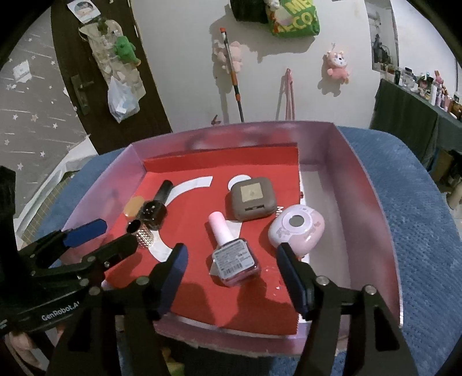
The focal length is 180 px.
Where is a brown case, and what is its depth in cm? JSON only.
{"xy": [252, 196], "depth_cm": 18.6}
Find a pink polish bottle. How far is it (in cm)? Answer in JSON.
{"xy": [234, 260], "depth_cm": 13.9}
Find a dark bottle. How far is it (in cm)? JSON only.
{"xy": [153, 213], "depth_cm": 20.0}
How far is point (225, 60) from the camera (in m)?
0.912
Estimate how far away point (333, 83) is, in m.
0.927
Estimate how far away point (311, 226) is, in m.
0.138
